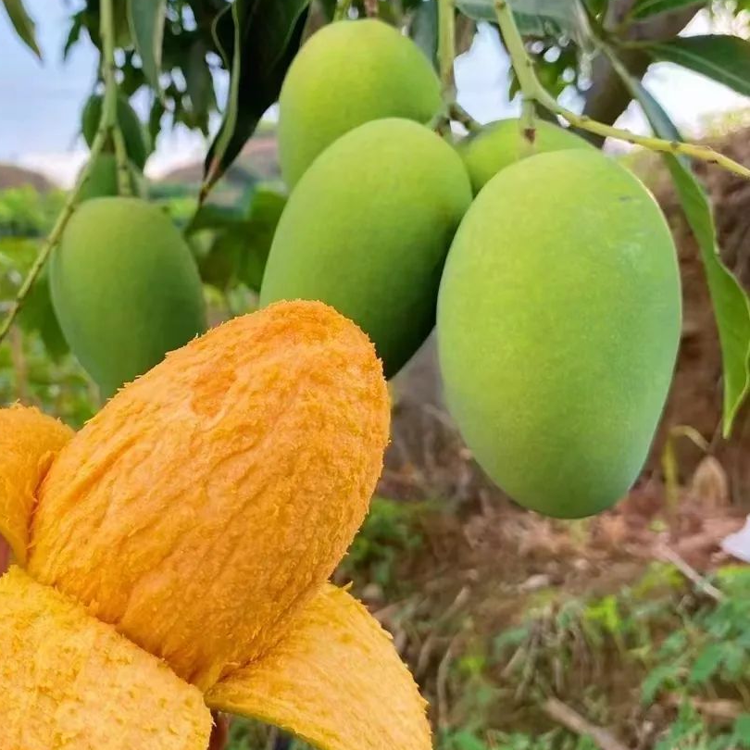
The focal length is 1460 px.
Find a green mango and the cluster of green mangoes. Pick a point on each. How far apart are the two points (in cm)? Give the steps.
Green mango: pixel (561, 330), depth: about 42.9 cm
Cluster of green mangoes: pixel (481, 268), depth: about 43.5 cm
Offset in the image plane: about 2.9 cm
Depth offset = 43.5 - 42.9 = 0.6 cm
Distance = sqrt(offset in the image plane^2 + depth offset^2) = sqrt(2.9^2 + 0.6^2) = 3.0 cm
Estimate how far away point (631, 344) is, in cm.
43.4
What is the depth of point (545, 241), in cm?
42.9
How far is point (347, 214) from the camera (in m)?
0.46
